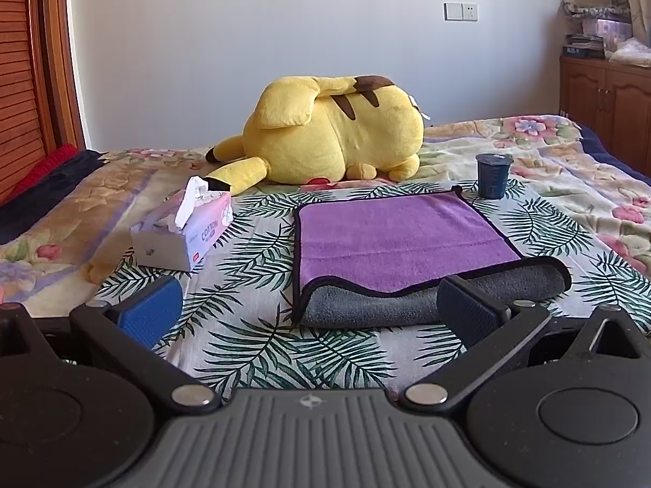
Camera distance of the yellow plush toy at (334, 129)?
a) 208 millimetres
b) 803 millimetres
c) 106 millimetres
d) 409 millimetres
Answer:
b)
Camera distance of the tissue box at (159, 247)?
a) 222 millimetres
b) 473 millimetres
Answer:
b)
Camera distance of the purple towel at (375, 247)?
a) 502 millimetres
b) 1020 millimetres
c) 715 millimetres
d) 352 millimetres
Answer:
a)
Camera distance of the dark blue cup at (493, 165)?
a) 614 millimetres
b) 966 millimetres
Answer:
a)
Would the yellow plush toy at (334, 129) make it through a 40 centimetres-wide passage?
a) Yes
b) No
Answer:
a)
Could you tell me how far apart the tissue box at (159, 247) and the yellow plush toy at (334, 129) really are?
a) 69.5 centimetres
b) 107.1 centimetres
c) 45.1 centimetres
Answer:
c)
